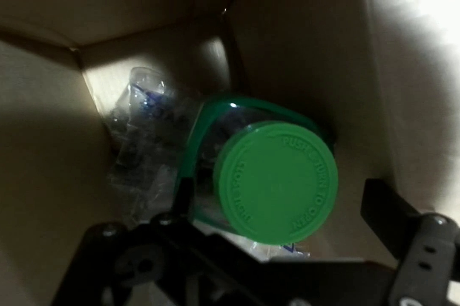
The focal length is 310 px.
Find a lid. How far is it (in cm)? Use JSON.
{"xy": [276, 172], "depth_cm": 14.1}
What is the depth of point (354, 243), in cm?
20.1
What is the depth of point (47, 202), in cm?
19.7
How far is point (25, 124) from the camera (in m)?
0.197
